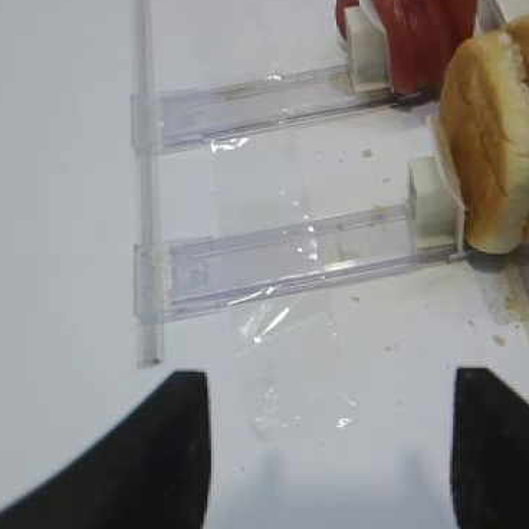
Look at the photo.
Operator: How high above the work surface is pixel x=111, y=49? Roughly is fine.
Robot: 0 cm
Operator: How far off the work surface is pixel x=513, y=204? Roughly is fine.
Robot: 6 cm
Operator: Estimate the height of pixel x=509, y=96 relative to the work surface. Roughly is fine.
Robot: 9 cm
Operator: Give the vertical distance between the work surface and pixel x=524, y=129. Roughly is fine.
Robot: 8 cm
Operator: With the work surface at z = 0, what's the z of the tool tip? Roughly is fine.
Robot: 16 cm
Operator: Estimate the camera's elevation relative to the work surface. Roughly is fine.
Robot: 27 cm
